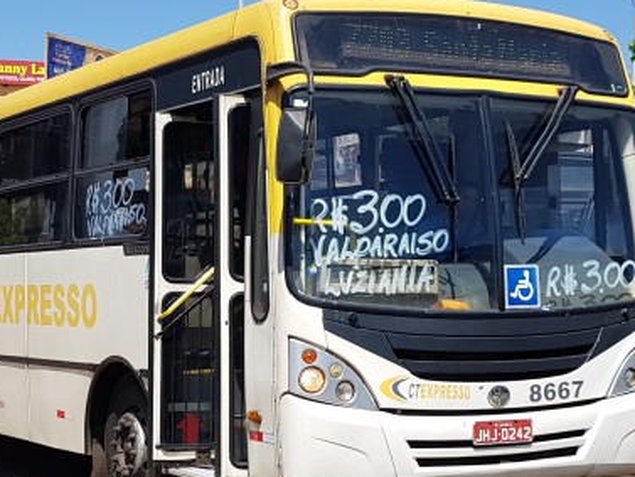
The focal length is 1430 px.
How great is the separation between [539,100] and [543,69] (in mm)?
238

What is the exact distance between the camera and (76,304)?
10469mm

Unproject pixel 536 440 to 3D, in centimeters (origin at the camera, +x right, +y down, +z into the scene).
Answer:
(125, 115, 817)

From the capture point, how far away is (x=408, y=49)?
8.34 m

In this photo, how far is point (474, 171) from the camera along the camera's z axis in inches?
323

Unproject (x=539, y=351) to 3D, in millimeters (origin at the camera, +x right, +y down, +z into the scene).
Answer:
(1260, 640, 8161)

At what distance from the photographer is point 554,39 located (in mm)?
8886

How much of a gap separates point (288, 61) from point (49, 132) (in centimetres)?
362

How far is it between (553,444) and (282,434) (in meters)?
1.63

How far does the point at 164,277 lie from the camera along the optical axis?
9.15 meters

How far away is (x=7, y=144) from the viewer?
11.9 metres

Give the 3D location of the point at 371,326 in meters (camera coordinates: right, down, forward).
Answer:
(0.29, 0.48, 7.81)

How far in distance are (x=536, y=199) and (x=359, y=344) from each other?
1.43 m

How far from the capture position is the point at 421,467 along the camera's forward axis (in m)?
7.86

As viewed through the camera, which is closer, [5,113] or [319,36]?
[319,36]

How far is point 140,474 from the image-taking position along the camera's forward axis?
9.60 metres

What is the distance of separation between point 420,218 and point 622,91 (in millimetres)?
1813

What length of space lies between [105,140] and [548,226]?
3.46 metres

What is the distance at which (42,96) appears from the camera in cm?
1131

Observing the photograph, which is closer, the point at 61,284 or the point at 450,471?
the point at 450,471

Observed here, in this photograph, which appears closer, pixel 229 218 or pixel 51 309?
pixel 229 218
